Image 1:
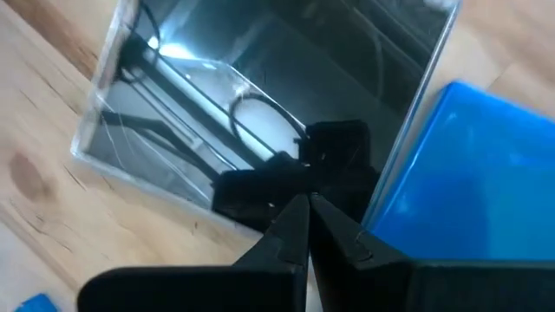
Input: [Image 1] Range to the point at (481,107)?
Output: 115 millimetres
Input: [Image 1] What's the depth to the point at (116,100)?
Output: 147 millimetres
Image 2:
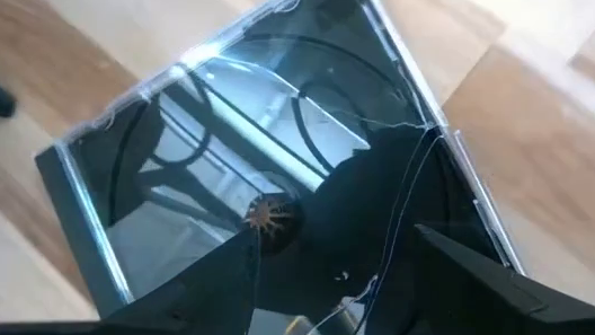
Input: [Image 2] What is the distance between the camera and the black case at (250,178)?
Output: 134 millimetres
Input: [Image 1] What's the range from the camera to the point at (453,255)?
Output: 117 millimetres
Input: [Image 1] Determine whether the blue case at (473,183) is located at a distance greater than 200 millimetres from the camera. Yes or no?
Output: no
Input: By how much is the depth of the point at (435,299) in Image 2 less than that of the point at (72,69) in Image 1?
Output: 65 millimetres
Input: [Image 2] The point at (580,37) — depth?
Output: 111 millimetres
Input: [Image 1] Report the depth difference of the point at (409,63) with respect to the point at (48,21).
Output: -31 millimetres
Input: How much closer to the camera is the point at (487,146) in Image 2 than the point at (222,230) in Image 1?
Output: 22 millimetres
